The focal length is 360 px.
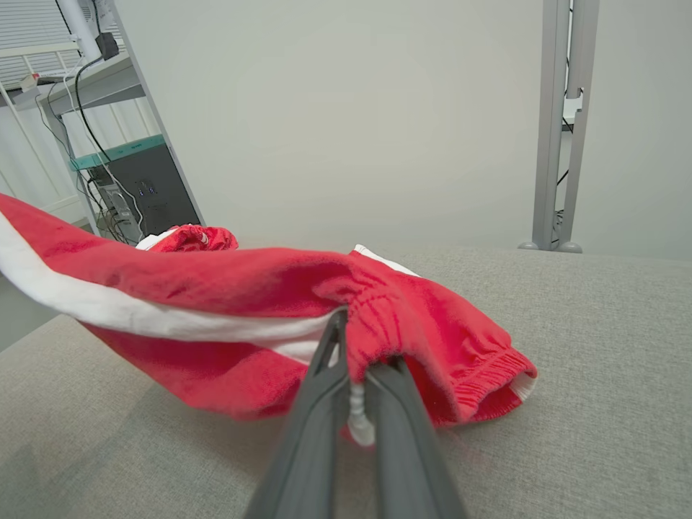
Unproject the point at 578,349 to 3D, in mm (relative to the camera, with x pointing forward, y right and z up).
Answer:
(249, 169, -66)

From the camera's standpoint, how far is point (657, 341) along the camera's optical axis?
0.797ft

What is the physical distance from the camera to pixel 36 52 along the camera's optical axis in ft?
7.56

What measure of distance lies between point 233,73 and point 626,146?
800mm

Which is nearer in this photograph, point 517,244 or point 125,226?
point 517,244

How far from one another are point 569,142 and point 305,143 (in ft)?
1.75

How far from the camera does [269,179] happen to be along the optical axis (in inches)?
37.74

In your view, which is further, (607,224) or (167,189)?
(167,189)

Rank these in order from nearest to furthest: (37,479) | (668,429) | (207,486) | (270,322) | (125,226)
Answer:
(270,322) < (668,429) < (207,486) < (37,479) < (125,226)

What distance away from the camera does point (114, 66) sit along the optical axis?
1.10 m

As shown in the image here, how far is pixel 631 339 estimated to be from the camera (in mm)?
249

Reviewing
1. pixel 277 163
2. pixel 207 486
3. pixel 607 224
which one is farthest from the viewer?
pixel 277 163

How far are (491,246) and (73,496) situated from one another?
2.360 ft

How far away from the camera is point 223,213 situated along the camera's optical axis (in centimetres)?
111.9

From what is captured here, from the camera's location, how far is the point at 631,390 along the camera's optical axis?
0.21 metres

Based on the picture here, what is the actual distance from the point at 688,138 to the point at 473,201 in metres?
0.32

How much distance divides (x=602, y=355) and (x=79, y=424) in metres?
0.43

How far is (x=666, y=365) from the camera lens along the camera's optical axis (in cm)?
22.3

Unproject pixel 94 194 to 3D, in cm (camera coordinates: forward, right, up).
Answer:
(191.1, -132.5, 34.1)

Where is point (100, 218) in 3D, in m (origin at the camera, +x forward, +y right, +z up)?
(1.989, -1.349, 0.222)

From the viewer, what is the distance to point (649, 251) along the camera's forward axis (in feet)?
1.93

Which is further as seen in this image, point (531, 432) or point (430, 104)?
point (430, 104)

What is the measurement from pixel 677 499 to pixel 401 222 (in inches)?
27.02
